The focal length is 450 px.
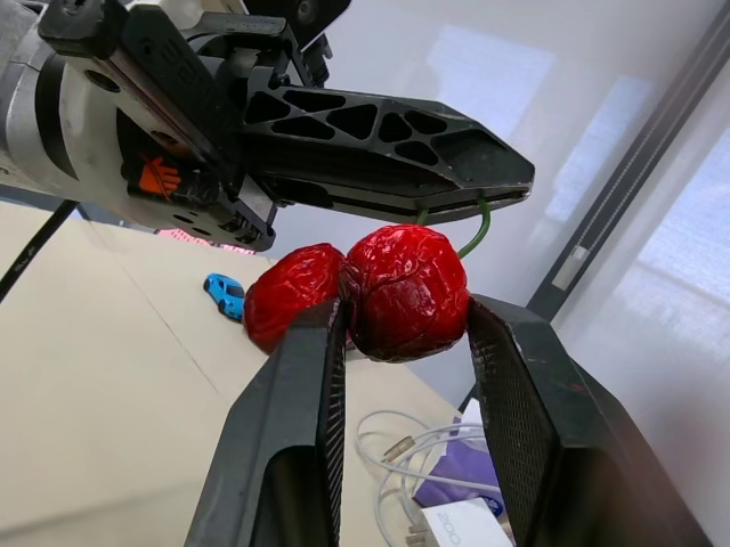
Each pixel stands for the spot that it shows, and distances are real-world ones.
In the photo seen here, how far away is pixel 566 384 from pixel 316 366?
1.43 inches

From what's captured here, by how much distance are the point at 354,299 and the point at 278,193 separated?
0.053m

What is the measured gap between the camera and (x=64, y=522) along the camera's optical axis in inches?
9.90

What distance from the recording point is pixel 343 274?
0.102 meters

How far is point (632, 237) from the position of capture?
2.355ft

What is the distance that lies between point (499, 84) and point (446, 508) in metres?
0.757

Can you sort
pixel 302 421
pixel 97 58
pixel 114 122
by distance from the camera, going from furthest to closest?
pixel 114 122 → pixel 97 58 → pixel 302 421

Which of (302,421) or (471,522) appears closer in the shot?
(302,421)

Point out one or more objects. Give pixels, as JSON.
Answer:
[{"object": "green stem", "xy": [484, 225]}]

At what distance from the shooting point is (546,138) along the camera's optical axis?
801 millimetres

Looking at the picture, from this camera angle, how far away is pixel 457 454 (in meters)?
0.448

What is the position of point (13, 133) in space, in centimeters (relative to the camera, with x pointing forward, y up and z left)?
(12.4, 4.0, 10.0)

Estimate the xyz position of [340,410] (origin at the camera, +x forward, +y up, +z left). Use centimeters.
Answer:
(7.4, -2.2, 0.5)

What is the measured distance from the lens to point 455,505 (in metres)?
0.381

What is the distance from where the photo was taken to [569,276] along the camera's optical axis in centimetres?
74.0

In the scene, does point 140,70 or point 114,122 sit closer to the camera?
point 140,70

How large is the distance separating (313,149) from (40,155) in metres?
0.083

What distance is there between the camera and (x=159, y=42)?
0.290 ft
